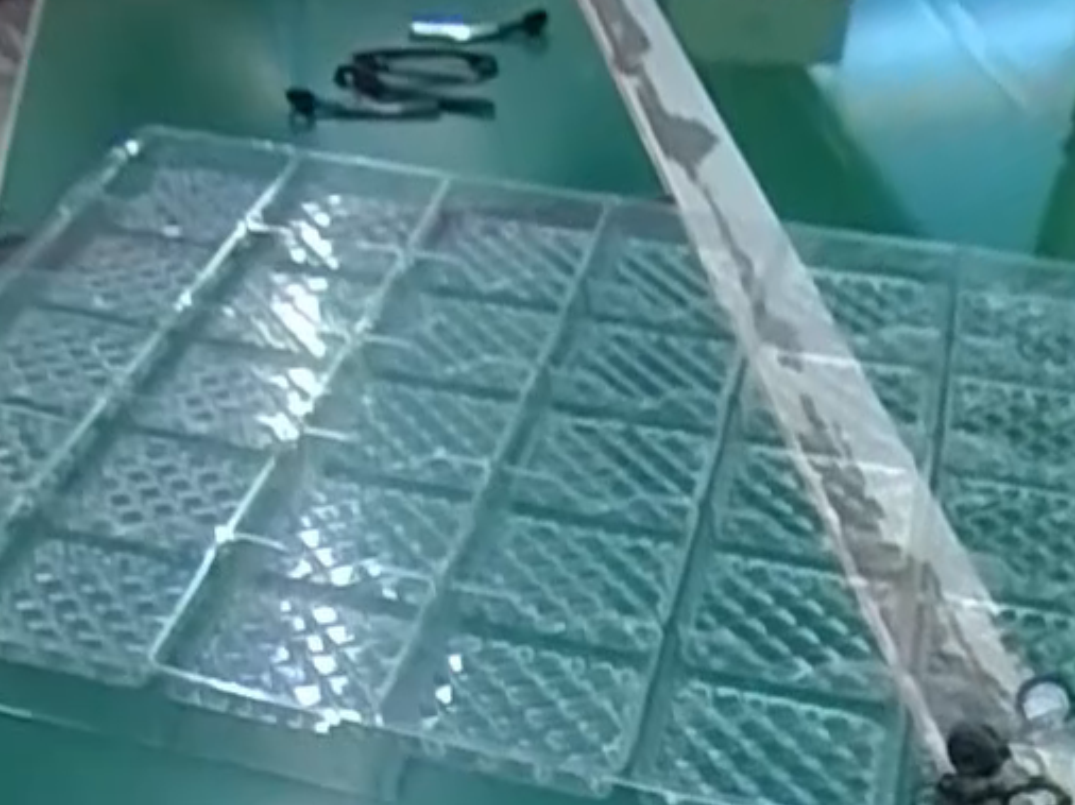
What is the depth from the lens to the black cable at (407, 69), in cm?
75.7
